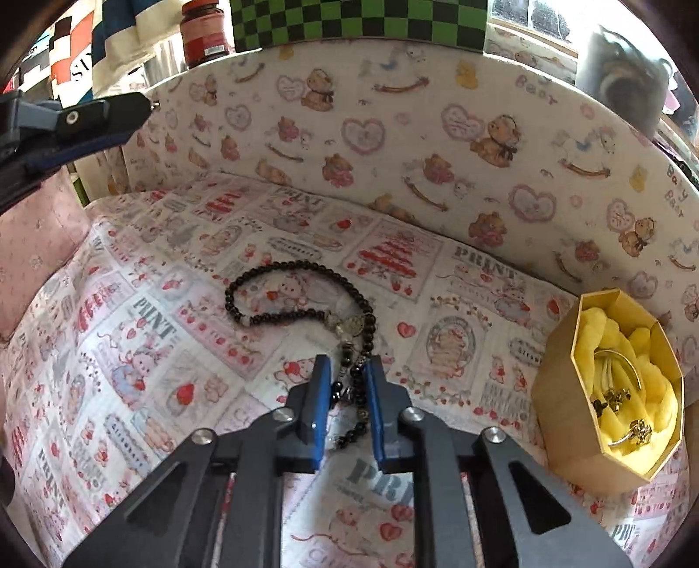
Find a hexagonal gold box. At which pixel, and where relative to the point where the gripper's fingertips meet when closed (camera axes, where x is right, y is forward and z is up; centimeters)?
[563,349], offset (10.8, -2.8, 0.9)

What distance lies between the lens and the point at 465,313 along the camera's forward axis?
0.148 metres

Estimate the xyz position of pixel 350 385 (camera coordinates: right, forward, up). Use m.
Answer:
(0.001, 0.120, -0.042)

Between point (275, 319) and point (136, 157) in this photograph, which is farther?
point (136, 157)

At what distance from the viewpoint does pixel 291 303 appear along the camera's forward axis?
0.505ft

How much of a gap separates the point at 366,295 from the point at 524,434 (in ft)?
0.397

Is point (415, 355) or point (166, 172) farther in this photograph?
point (166, 172)

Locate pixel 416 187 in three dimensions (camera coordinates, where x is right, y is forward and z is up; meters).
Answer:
(0.052, 0.186, 0.081)

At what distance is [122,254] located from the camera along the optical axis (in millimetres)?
187

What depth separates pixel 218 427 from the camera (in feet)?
0.344

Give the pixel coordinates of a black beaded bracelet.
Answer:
(280, 296)

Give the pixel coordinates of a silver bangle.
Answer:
(620, 363)

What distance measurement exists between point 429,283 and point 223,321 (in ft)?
0.417

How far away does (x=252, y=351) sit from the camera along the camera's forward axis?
133mm

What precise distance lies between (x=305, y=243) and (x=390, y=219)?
0.074m

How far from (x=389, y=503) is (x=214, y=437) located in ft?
0.250

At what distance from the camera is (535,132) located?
4.30 inches

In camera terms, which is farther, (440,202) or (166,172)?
(166,172)

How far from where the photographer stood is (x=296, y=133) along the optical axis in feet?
0.640

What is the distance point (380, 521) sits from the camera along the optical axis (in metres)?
0.080
